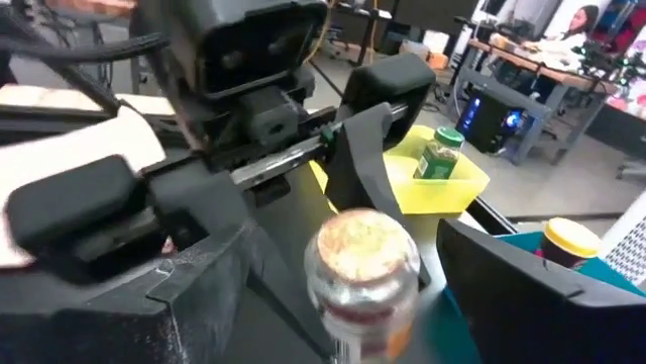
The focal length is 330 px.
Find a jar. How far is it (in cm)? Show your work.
Position in the image: (361, 256)
Endpoints: (308, 286), (417, 286)
Size in the image = 417 - 308 = 109 px
Actual size ≈ 3.5 cm
Distance from the camera = focal length * actual size / size in the image = 330 * 3.5 / 109 = 10.6 cm
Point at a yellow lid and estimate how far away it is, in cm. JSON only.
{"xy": [568, 234], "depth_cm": 33.4}
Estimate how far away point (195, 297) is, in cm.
6.8
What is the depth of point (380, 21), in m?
4.425
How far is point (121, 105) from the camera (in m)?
0.451
